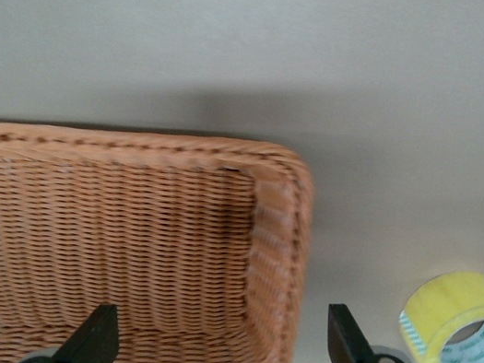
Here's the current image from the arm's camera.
is the brown basket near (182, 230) left of the jaws
Return JSON.
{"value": true}
Q: how far are the fingertips from the tape, in inches? Return JSON.
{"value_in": 10.1}
What is the projected distance from the fingertips to the brown basket along the approach direction, in inches? Return JSON.
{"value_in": 5.9}
